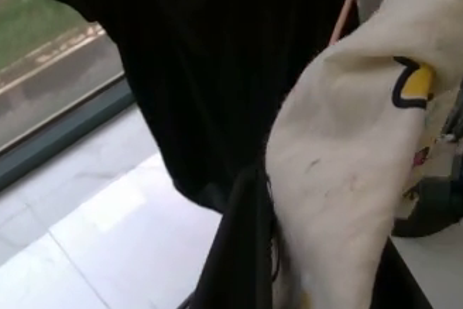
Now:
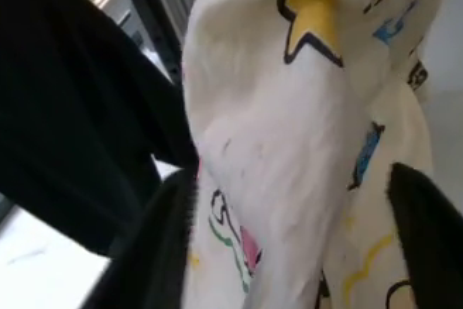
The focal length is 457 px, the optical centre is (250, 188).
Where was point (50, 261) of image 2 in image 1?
[113, 187]
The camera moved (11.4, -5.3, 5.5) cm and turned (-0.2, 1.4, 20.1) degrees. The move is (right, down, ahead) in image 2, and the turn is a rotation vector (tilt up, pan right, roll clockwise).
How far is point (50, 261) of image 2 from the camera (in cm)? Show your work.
Same point in image 1: (113, 187)
Lens distortion: small
Without the rotation = (113, 187) rotated by (0.2, -1.4, -20.1) degrees = (109, 235)
Disparity in x = 109 - 50 = 59 px
Pixels from centre = 109 - 250 = -141 px
Depth = (focal length * move right - pixels from centre * move ahead) / disparity = (457 * 11.4 - (-141) * 5.5) / 59 = (5209.8 - (-775.5)) / 59 = 5985.3 / 59 = 101.4 cm
